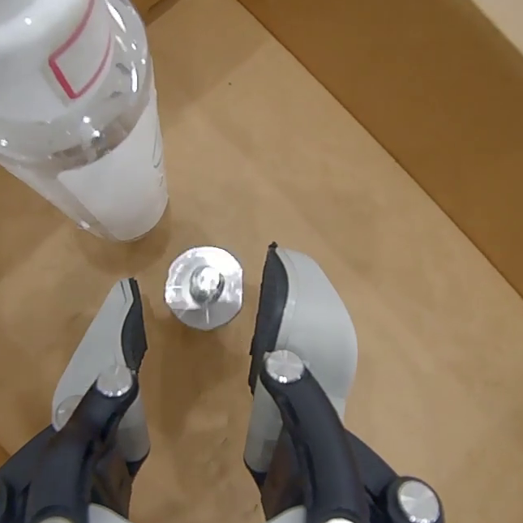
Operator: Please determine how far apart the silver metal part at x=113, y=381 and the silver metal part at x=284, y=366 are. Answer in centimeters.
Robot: around 3.9cm
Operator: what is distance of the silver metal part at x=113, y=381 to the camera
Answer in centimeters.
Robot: around 8.8cm
